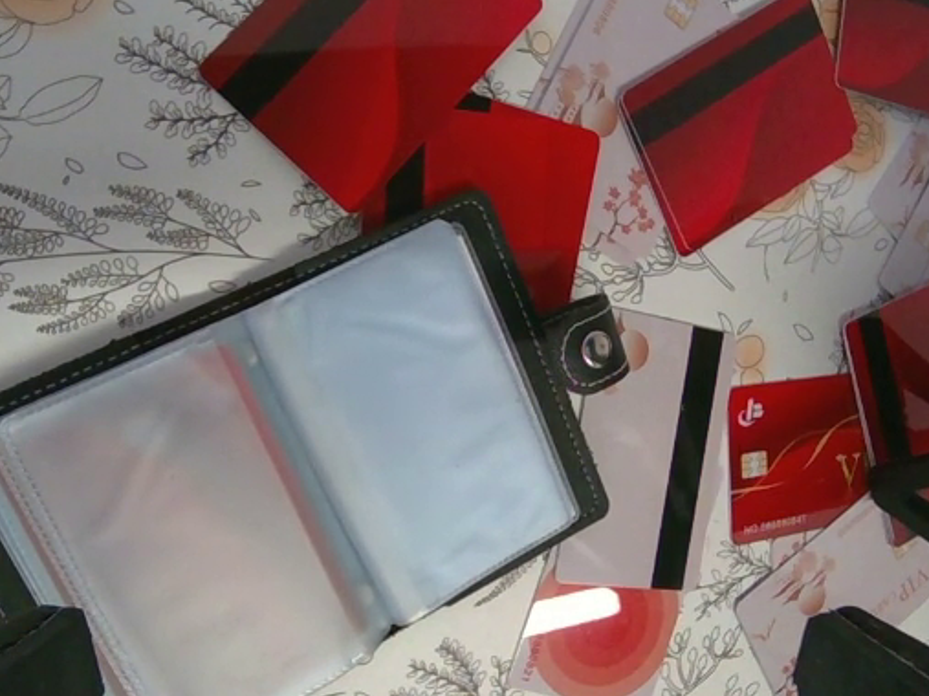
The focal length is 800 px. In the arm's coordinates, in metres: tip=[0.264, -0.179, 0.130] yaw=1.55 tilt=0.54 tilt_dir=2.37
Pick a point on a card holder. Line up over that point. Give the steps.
Card holder: at (273, 475)
Where the gripper would land: (284, 485)
Offset right in the image ~ -0.003 m
Offset up in the image ~ 0.003 m
Image right, in the arm's axes = (cos(yaw), sin(yaw)) = (cos(1.55), sin(1.55)) = (0.021, 1.000)
Image up, in the arm's axes = (-sin(yaw), cos(yaw)) = (-1.000, 0.021)
Move = offset right * image right + offset up * image up = -0.003 * (0.021, 1.000) + 0.003 * (-1.000, 0.021) = (-0.003, -0.003) m
New position = tip + move = (0.264, -0.179) + (-0.003, -0.003) = (0.261, -0.182) m
Distance to move = sqrt((-0.003)**2 + (-0.003)**2) = 0.004 m
Lined up before moving (within 0.02 m)? 0.004 < 0.02, so yes
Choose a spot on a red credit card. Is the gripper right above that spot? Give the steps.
Red credit card: at (349, 65)
Where the gripper would land: (284, 485)
Offset right in the image ~ 0.022 m
Offset up in the image ~ 0.108 m
Image right, in the arm's axes = (cos(yaw), sin(yaw)) = (cos(1.55), sin(1.55)) = (0.021, 1.000)
Image up, in the arm's axes = (-sin(yaw), cos(yaw)) = (-1.000, 0.021)
Move = offset right * image right + offset up * image up = 0.022 * (0.021, 1.000) + 0.108 * (-1.000, 0.021) = (-0.108, 0.024) m
New position = tip + move = (0.264, -0.179) + (-0.108, 0.024) = (0.156, -0.155) m
Distance to move = sqrt((-0.108)**2 + 0.024**2) = 0.111 m
Lined up (within 0.02 m)? 0.111 >= 0.02, so no
